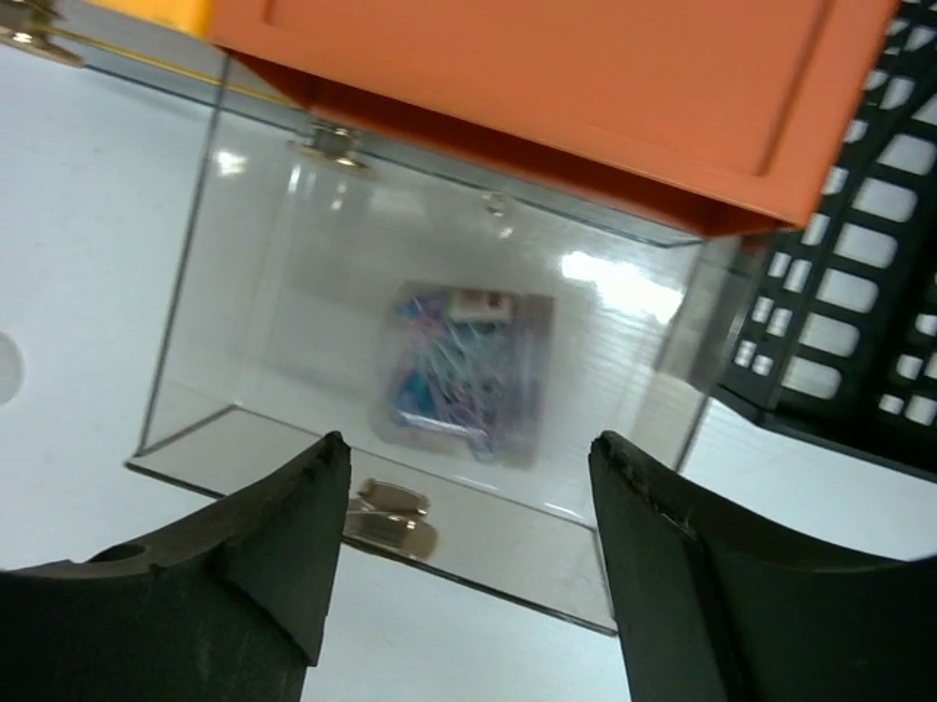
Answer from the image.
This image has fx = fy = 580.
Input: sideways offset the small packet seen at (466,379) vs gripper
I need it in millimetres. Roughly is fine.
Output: 2 mm left
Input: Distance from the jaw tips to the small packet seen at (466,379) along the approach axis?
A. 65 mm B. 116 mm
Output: B. 116 mm
